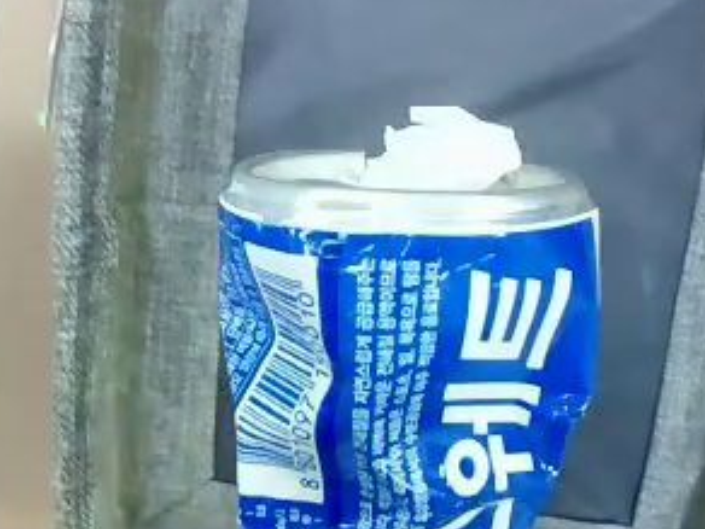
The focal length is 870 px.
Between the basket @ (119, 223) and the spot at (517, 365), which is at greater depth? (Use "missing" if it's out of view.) basket @ (119, 223)
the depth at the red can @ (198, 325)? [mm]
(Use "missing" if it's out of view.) missing
